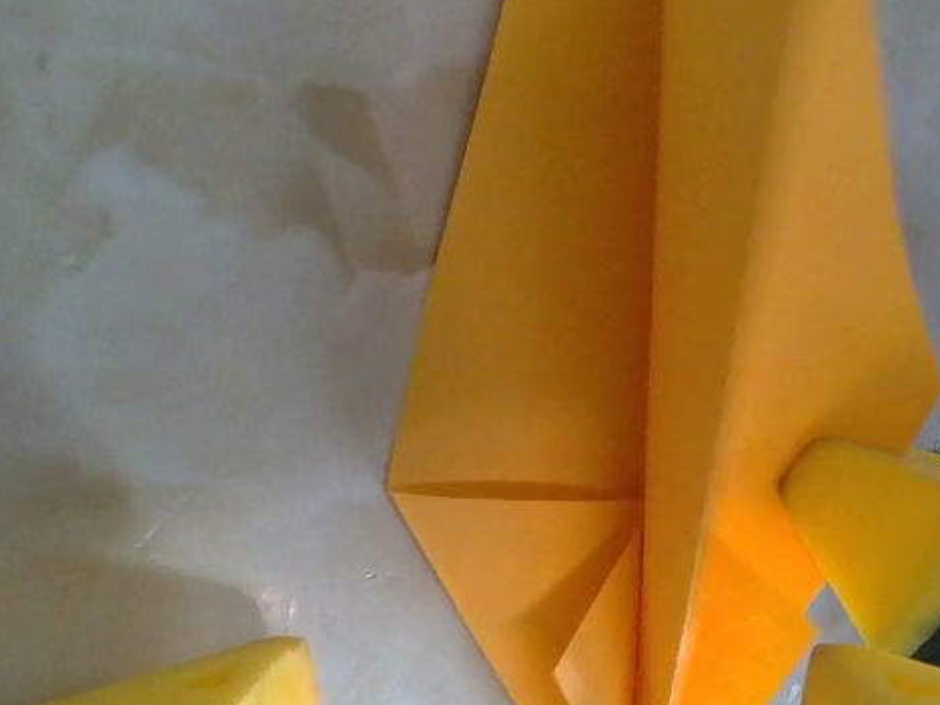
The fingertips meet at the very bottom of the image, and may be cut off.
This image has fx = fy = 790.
- the layered orange paper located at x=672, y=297 lateral side relative to the gripper: Right.
- Wrist image vertical direction from the gripper axis for the layered orange paper: Up.
- remaining stroke from the jaw tips to the layered orange paper: 5 centimetres.
